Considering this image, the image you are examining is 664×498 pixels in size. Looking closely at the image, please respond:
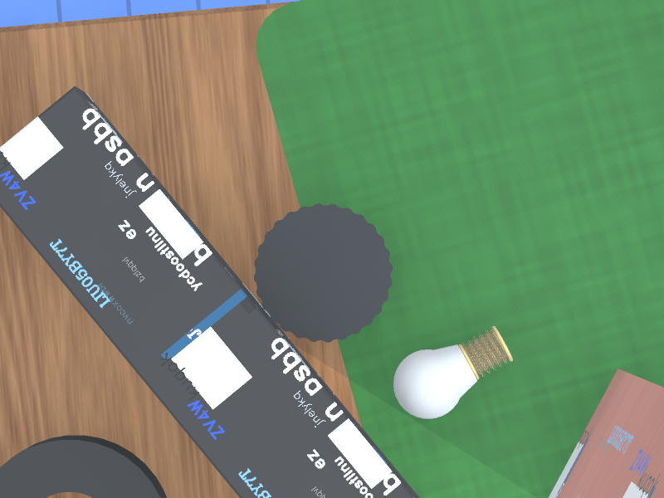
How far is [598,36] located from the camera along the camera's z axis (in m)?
0.774

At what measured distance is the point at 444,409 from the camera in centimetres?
75.6

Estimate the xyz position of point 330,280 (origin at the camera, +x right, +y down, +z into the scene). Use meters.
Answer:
(0.000, 0.010, 0.755)

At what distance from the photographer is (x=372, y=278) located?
755 millimetres

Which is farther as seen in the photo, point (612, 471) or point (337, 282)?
point (337, 282)

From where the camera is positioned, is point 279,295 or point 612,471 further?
point 279,295

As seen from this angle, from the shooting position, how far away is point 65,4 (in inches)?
58.98

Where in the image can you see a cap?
(323, 272)

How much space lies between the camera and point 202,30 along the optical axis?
0.774 m

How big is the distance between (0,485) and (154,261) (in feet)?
0.307

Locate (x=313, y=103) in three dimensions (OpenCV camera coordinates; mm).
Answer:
(-6, -50, 774)

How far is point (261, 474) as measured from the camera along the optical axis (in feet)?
2.412

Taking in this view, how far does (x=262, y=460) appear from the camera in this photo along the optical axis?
2.412 ft

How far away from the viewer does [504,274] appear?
0.774m

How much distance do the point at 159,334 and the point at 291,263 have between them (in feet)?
0.170

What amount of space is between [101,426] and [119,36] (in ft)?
0.437

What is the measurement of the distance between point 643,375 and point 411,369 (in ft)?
0.271
